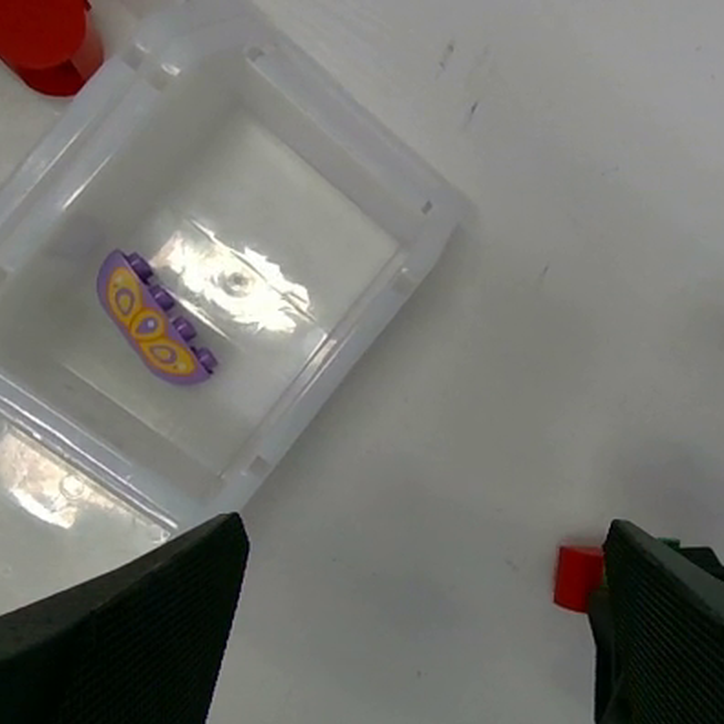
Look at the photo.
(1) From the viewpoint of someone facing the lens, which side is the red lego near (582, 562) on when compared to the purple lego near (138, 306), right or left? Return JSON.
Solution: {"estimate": "left"}
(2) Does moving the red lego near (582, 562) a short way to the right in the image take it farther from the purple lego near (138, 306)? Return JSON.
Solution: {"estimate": "yes"}
